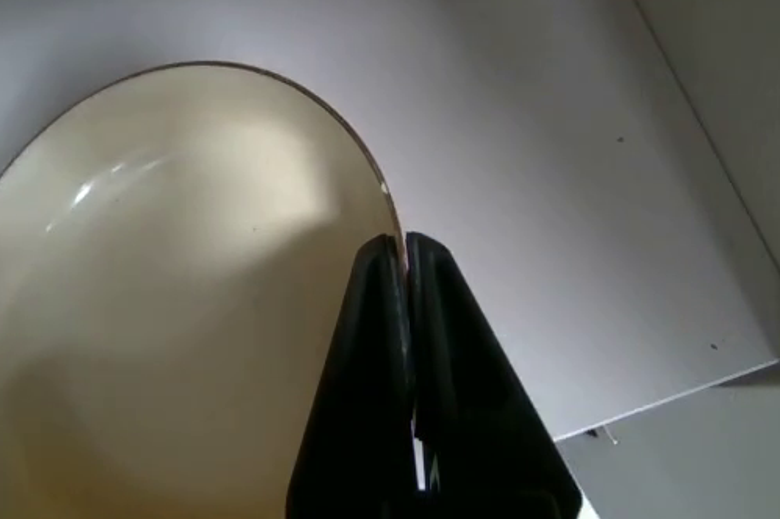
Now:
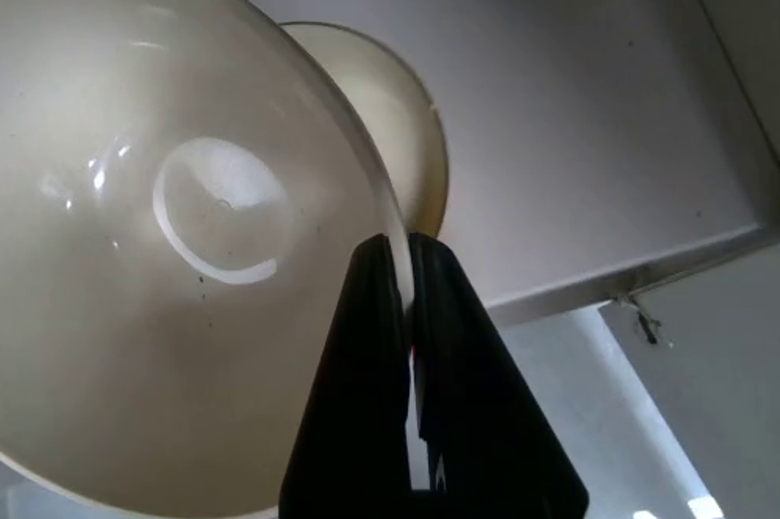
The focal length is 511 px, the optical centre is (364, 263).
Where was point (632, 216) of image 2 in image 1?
[638, 349]
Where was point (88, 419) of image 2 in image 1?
out of view
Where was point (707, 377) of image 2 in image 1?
[663, 484]
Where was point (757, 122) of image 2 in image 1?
[762, 241]
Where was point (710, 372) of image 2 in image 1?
[668, 481]
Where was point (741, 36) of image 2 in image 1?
[755, 148]
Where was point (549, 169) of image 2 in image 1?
[537, 288]
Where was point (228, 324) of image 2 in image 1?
out of view
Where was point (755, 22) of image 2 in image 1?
out of view
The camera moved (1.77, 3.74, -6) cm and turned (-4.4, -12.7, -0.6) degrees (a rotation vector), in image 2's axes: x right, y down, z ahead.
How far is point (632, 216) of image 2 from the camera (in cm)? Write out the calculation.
Match in image 1: (638, 349)
Lens distortion: small
Without the rotation = (638, 349) rotated by (4.4, 12.7, 0.6) degrees = (801, 324)
Parallax in x = 801 − 632 = 169 px
Pixels from centre = 801 − 364 = 437 px
Depth = (focal length × move right − pixels from centre × move ahead) / parallax = (511 × 1.77 − 437 × (-6)) / 169 = (904.47 − (-2622)) / 169 = 3526.47 / 169 = 20.9 cm
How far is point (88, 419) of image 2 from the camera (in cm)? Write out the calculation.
Match in image 1: out of view, so can't triangulate
Depth by eye ≈ 15.9 cm
